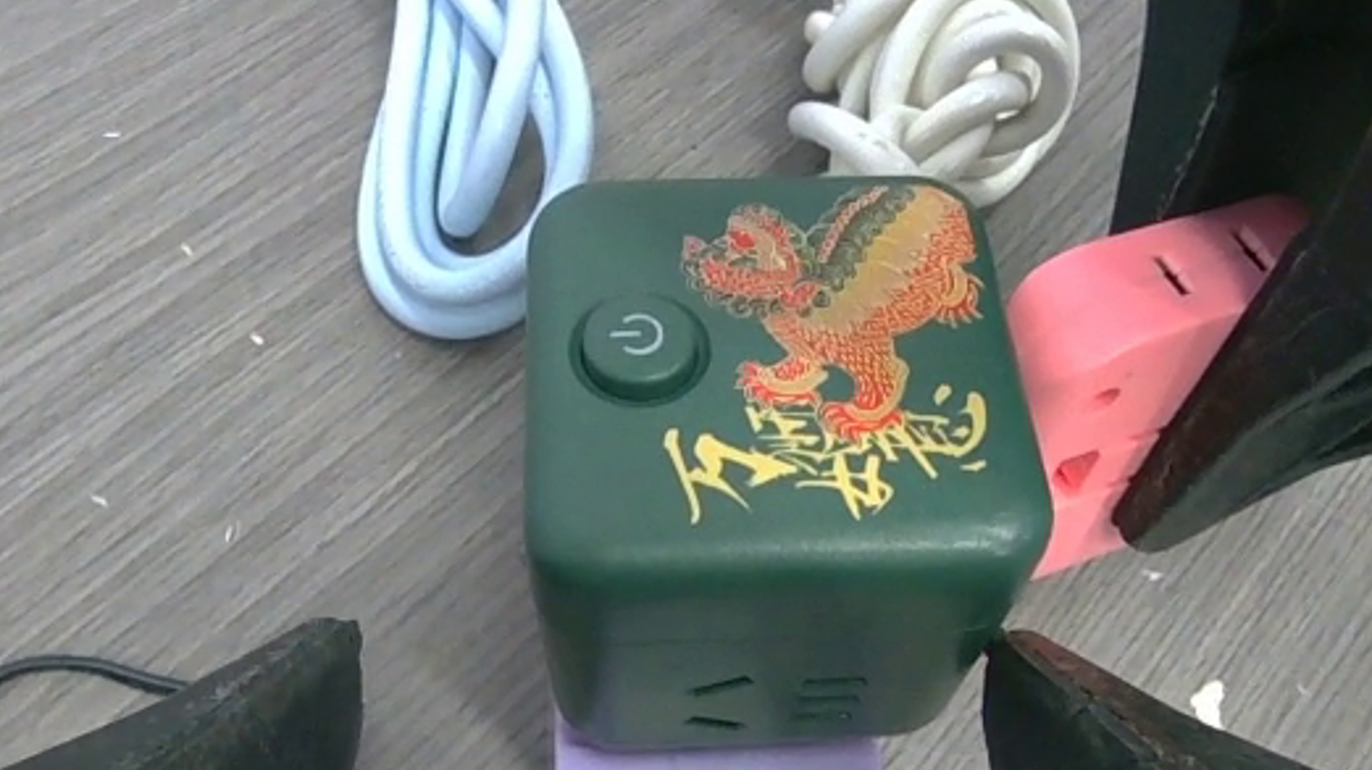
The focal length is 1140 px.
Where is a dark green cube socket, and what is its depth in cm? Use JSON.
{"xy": [787, 482], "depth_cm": 11.9}
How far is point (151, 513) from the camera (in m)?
0.21
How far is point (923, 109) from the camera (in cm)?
22.7
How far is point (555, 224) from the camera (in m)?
0.13
